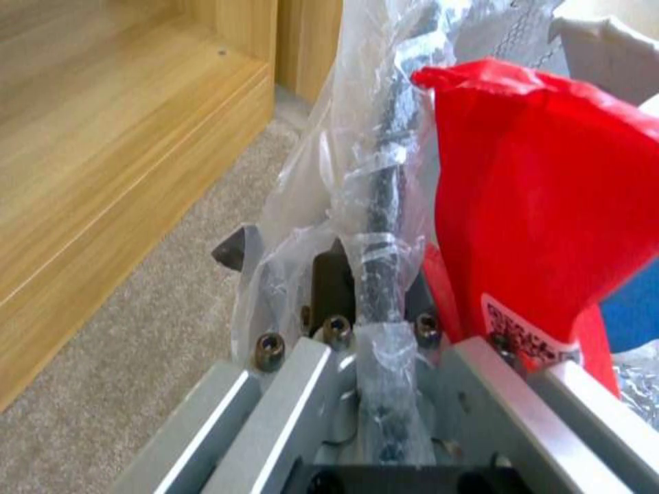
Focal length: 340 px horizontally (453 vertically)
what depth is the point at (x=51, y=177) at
359 mm.
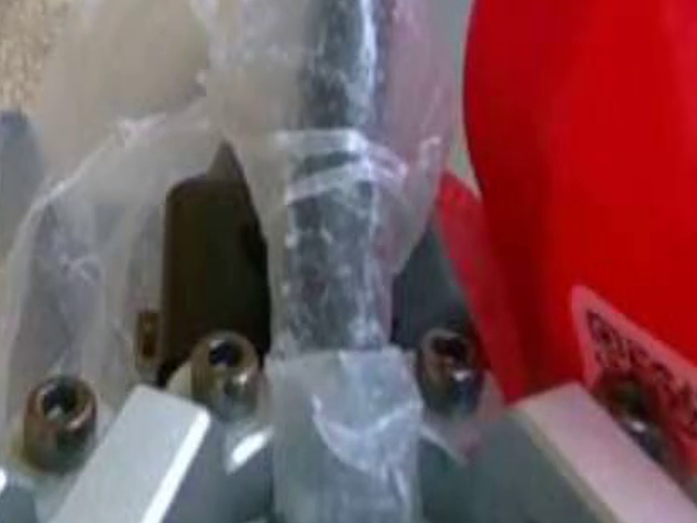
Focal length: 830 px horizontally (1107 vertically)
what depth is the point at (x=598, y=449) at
87 mm.
